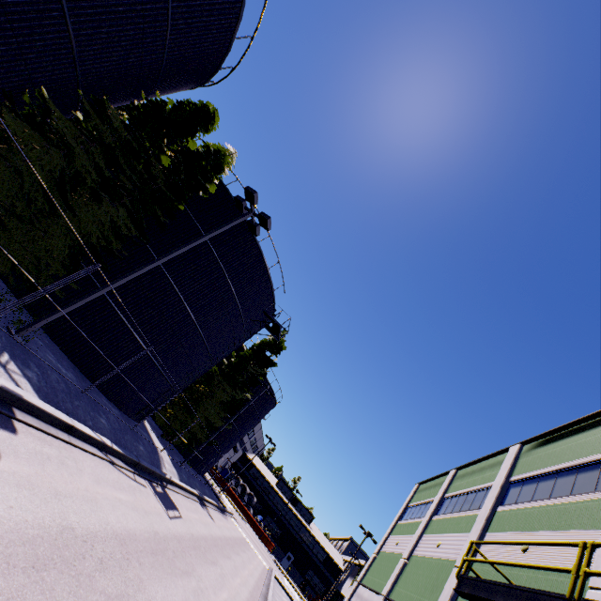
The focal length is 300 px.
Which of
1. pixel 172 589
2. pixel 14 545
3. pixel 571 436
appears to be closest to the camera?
pixel 14 545

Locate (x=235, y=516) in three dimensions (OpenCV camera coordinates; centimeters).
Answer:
(-924, 3050, 4253)

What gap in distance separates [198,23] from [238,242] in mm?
10711

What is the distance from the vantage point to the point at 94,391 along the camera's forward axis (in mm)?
14852

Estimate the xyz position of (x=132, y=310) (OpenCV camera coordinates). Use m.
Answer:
(-9.01, 0.53, 16.16)

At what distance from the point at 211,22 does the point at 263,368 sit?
28.3 metres

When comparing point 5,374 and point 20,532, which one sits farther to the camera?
point 5,374

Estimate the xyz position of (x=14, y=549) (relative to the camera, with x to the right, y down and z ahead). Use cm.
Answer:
(-382, 333, 401)

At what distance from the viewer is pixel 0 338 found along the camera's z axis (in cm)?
852

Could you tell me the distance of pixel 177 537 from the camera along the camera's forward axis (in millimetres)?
10969

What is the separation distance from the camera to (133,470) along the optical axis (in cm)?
1160

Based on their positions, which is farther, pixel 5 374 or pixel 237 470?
pixel 237 470

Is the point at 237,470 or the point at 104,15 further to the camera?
the point at 237,470

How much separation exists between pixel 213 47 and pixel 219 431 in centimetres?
2793

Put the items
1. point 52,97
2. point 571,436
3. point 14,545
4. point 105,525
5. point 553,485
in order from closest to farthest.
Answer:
1. point 14,545
2. point 105,525
3. point 52,97
4. point 553,485
5. point 571,436

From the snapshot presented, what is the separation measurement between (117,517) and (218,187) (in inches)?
676

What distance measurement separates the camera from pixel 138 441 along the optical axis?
53.8 feet

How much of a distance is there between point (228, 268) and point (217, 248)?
1.42 metres

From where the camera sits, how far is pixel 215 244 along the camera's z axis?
1861cm

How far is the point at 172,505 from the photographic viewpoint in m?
13.6

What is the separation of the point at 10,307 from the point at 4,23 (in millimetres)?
7279

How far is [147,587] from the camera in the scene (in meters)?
6.50

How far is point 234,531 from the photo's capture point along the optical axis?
28.0 meters
